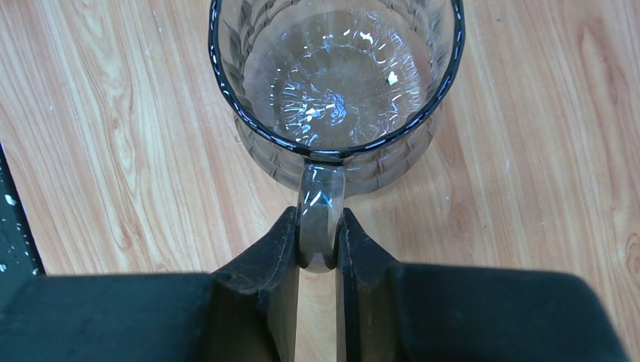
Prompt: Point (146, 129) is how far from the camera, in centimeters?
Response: 19.6 centimeters

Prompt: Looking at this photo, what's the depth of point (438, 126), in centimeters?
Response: 19.0 centimeters

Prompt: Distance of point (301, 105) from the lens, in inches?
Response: 5.6 inches

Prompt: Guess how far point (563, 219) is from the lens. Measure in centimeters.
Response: 19.2 centimeters

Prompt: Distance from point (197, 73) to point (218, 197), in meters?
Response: 0.076 meters

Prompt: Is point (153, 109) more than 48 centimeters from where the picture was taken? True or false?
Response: false

